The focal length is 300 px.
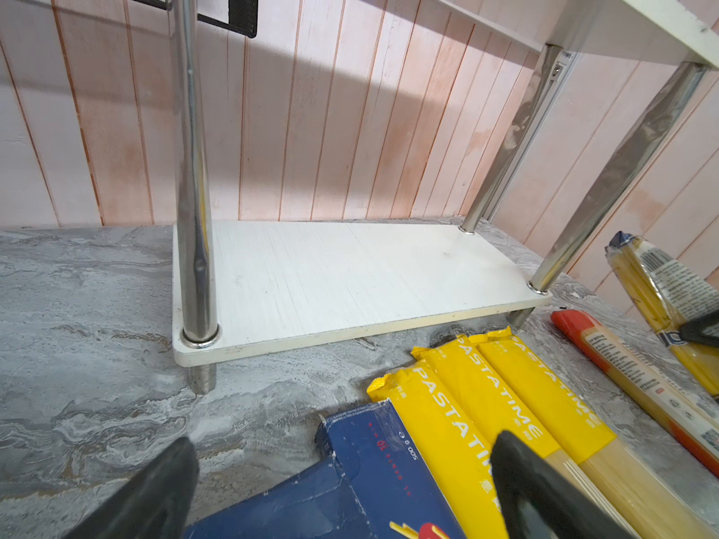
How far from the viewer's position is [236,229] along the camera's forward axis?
1.179 ft

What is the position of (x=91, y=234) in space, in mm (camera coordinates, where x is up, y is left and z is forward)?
(45, 361, 388)

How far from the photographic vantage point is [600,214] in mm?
330

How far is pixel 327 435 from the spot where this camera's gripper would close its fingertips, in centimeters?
15.9

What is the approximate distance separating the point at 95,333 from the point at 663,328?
566mm

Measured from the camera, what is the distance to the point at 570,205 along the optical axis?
2.325 ft

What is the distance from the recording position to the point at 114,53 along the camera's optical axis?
0.35m

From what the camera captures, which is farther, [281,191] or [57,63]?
[281,191]

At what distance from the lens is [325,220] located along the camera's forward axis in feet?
2.06

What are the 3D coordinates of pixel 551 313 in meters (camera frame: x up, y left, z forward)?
(-0.071, -0.324, 0.526)

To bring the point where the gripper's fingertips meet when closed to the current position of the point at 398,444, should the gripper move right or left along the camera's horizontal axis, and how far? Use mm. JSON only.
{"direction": "right", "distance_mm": 36}

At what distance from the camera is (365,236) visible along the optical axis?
0.43 metres

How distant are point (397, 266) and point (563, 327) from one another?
316 mm

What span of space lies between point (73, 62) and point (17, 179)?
156mm

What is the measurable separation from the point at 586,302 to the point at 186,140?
73.3 centimetres

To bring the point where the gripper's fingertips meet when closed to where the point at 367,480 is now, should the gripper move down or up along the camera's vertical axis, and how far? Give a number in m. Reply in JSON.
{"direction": "down", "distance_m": 0.088}

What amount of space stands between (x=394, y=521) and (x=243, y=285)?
0.717ft

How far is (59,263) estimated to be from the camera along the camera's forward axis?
0.34 m

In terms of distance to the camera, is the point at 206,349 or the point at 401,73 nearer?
the point at 206,349

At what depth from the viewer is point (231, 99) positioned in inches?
17.10

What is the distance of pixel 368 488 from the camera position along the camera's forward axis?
0.21m

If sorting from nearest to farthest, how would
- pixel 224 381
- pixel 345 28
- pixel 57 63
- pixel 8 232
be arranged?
pixel 224 381
pixel 57 63
pixel 8 232
pixel 345 28

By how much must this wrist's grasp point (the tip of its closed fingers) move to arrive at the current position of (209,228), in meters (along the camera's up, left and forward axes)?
(0.077, 0.091, 0.094)

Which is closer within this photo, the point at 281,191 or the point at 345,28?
the point at 345,28

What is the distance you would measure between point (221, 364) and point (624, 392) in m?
0.53

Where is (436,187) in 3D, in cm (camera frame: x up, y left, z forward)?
(18.4, -18.4, 74.4)

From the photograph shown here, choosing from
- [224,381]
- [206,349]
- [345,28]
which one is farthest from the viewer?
[345,28]
